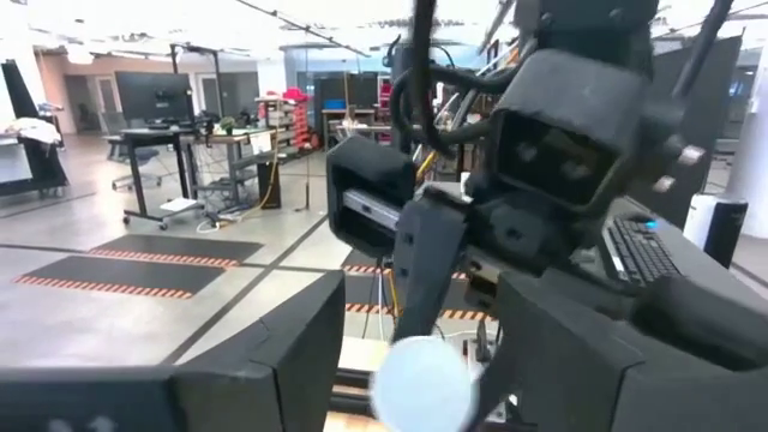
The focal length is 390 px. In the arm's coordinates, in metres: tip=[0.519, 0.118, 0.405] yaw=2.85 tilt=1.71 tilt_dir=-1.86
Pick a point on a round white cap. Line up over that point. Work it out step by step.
Round white cap: pixel (423, 384)
Going straight down, the gripper lands at: (422, 335)
Error right in the picture ≈ -0.001 m
Error up in the picture ≈ -0.009 m
Picture right, in the arm's axes = (cos(yaw), sin(yaw)) = (cos(2.85), sin(2.85)) = (-0.958, 0.287)
Picture up, in the arm's axes = (-sin(yaw), cos(yaw)) = (-0.287, -0.958)
Move = error right × picture right + error up × picture up = -0.001 × (-0.958, 0.287) + (-0.009) × (-0.287, -0.958) = (0.004, 0.008) m
Goal = tip + move = (0.519, 0.118) + (0.004, 0.008) = (0.523, 0.126) m
Length of the move = √(0.004² + 0.008²) = 0.009 m
Lined up to begin with (within 0.02 m)? 0.009 < 0.02, so yes
